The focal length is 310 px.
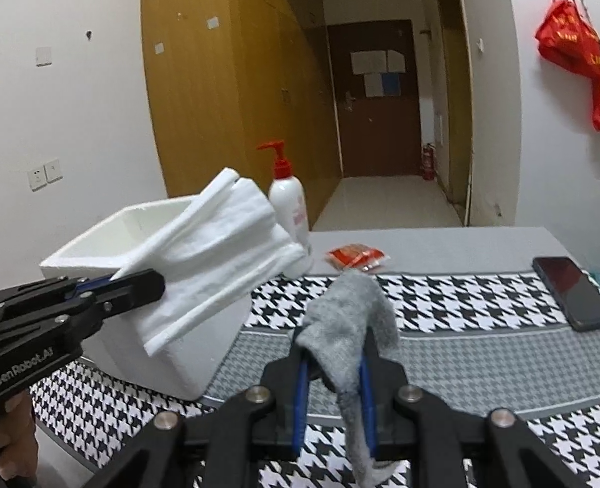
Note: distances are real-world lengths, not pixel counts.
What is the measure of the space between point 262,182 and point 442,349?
1494 millimetres

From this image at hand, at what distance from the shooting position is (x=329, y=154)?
10.715 feet

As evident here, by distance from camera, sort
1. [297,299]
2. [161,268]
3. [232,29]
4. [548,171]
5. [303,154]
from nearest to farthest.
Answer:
[161,268], [297,299], [548,171], [232,29], [303,154]

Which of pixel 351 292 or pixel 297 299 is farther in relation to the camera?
pixel 297 299

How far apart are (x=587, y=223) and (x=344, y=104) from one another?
3142 mm

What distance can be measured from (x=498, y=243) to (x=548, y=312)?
7.51 inches

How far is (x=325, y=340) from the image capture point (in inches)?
3.63

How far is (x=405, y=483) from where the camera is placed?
165 millimetres

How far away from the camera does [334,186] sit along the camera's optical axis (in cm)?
348.2

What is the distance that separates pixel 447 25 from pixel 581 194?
1.917 metres

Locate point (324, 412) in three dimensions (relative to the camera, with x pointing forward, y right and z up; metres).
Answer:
(0.243, 0.019, -0.149)

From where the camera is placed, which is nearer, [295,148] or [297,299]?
[297,299]

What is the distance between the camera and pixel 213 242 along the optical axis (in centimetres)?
17.2

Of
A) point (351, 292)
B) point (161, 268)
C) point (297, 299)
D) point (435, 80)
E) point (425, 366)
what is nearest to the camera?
point (351, 292)

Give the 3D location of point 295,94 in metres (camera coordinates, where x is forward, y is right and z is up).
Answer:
(2.166, -0.055, 1.142)

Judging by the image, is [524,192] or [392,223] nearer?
[524,192]

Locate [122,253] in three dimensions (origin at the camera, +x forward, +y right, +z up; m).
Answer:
(0.370, -0.244, -0.010)

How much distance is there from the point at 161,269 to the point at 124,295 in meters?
0.028

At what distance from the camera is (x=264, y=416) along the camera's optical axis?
7.3cm

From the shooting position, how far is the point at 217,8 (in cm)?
116.0

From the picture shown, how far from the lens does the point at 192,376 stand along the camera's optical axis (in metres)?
0.263

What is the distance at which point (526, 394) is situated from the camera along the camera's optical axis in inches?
7.84

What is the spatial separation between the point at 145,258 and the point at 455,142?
283.0cm
